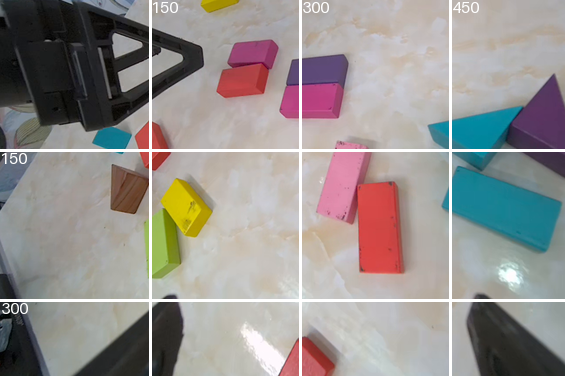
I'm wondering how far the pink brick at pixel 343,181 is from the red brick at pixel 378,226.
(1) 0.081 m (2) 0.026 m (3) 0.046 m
3
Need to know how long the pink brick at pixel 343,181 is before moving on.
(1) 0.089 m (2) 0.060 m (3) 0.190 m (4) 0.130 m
2
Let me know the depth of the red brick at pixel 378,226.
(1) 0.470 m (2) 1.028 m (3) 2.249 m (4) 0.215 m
4
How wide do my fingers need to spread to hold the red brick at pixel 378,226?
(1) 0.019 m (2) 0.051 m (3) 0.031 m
3
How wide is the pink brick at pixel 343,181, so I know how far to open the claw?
0.029 m
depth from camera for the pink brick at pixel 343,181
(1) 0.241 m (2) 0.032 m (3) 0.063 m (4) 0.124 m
1
